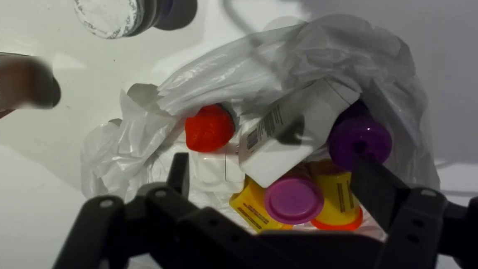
Measured end to end, the white bottle seen at (311, 107) is approximately 104 mm.
